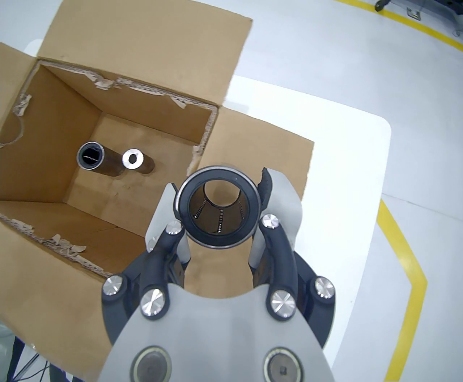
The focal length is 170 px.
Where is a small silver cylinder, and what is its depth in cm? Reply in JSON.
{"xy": [134, 159], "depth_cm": 31.8}
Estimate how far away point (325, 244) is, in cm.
33.0
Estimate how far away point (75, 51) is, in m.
0.218
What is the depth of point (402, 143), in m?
0.953
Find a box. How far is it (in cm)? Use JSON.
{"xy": [140, 75], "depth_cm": 21.0}
